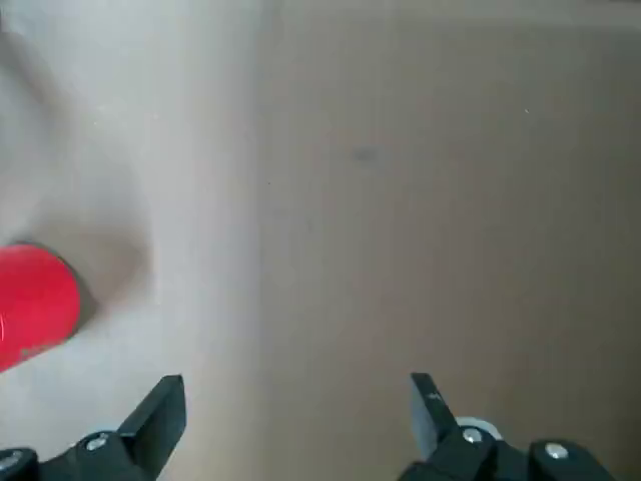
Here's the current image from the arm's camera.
- Find the distance between point (52, 268) and the camera. Roughly is fine. Answer in a sentence.
- That's 61 cm.
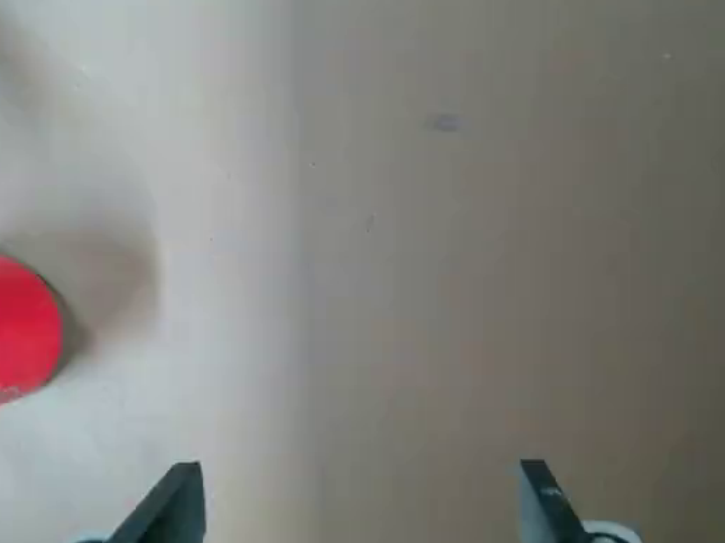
- Find the distance between point (550, 518) and the camera. Roughly is fine. Answer in a sentence.
- That's 11 cm.
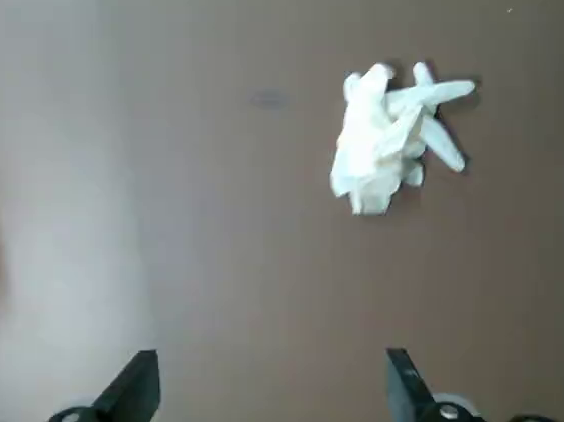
- Find the distance between point (263, 192) and the camera. Roughly is fine. Answer in a sentence.
- That's 46 cm.
